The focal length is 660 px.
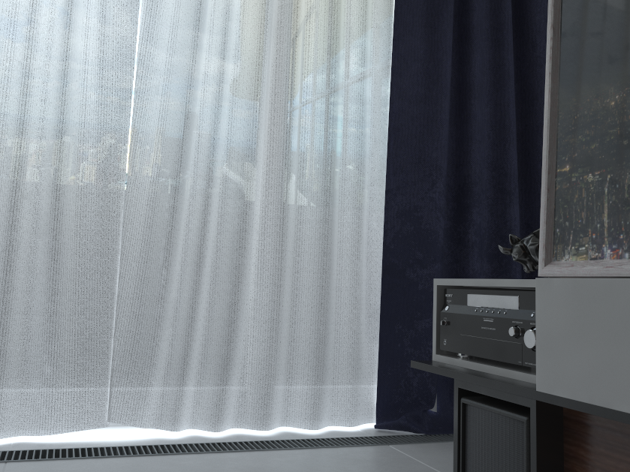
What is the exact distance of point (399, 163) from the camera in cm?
240

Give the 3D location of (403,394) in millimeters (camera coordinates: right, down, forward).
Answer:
(309, 551, 2364)

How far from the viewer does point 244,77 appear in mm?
2235

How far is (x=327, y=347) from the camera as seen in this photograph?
2.25 m

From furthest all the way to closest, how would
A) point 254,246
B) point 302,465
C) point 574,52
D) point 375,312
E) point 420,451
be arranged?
1. point 375,312
2. point 254,246
3. point 420,451
4. point 302,465
5. point 574,52

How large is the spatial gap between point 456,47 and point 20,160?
5.37 ft

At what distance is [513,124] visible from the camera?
8.27 feet

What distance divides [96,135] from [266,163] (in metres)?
0.56

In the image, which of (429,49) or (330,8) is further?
(429,49)

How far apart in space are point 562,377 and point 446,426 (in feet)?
4.46

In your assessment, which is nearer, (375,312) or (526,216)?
(375,312)

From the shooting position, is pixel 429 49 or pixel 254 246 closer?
pixel 254 246

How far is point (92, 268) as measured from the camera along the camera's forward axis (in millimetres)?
2027

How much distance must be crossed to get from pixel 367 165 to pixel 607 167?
1.40 m

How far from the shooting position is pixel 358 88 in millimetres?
2370

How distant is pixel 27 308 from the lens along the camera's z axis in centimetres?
197

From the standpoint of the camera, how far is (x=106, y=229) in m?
2.04

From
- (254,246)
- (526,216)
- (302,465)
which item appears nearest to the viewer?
(302,465)

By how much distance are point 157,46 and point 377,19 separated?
84cm

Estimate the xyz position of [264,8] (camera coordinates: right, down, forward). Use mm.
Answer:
(-172, -777, 2217)

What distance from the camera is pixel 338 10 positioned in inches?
90.9

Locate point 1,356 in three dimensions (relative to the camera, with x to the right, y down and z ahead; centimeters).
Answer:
(-89, 34, 191)

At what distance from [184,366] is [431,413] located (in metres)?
0.90
